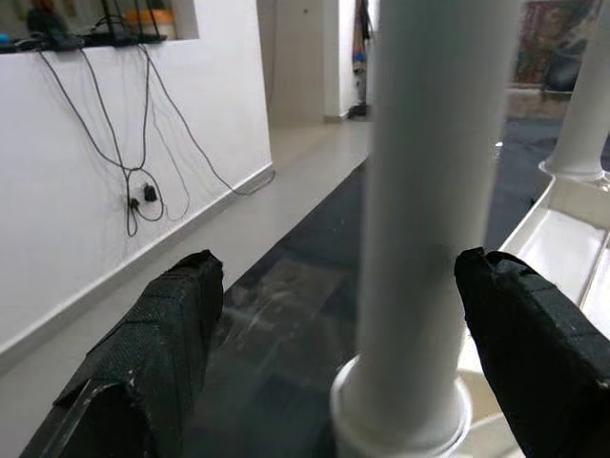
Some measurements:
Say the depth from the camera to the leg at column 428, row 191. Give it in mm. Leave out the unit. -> 101
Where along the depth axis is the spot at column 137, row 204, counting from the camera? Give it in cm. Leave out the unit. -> 141.2
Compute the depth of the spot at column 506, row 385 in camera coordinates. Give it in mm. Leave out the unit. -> 77
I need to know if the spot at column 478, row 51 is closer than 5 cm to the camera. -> Nope
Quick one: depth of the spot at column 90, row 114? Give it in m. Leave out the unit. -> 1.186
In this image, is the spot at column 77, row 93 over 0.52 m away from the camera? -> Yep
